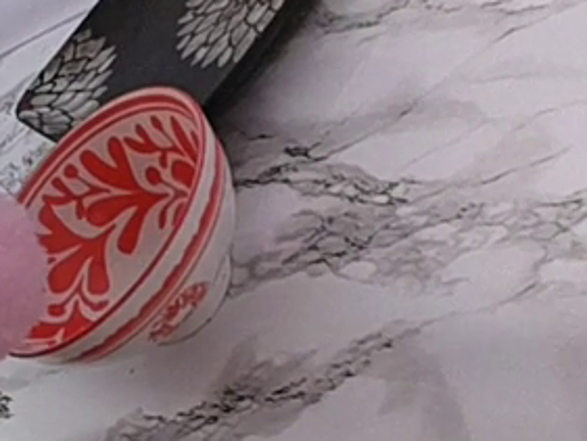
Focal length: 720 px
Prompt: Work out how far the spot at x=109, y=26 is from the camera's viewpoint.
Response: It's 44.9 centimeters away.

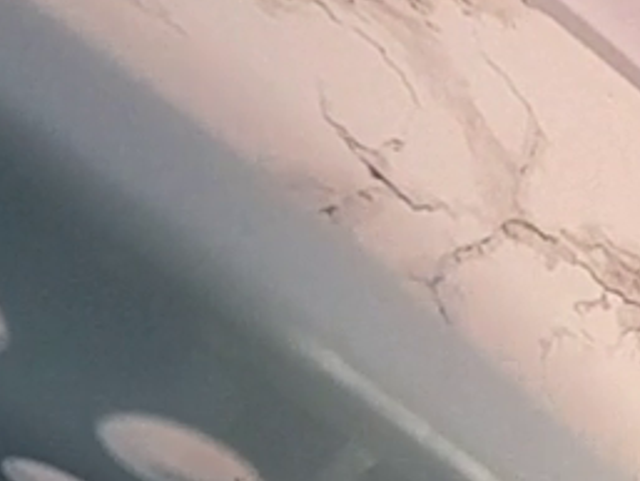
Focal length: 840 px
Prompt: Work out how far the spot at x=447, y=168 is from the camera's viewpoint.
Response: It's 17.6 centimeters away.

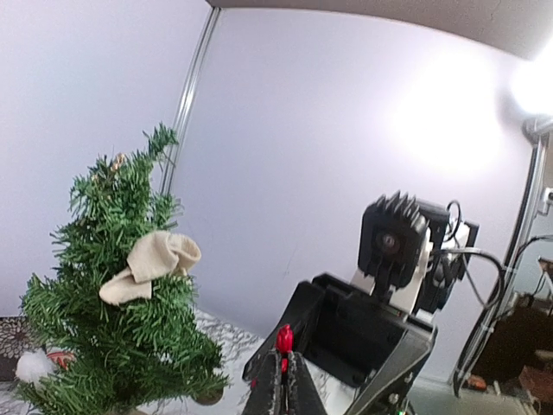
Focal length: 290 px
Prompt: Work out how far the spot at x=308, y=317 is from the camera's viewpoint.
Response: It's 18.5 centimeters away.

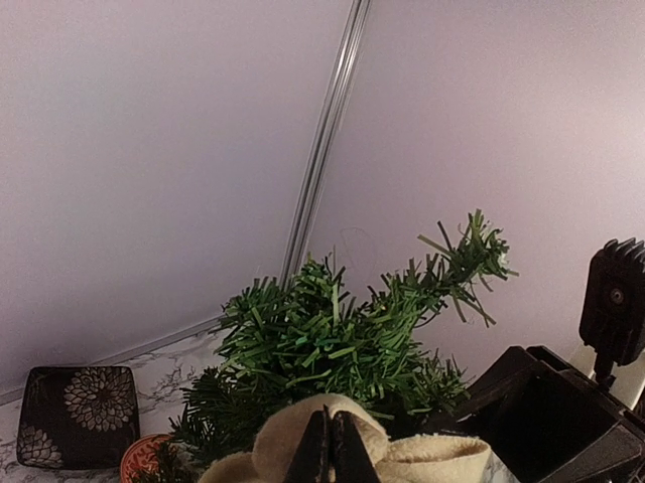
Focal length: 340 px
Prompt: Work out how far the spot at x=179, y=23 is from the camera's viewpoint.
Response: It's 38.8 centimeters away.

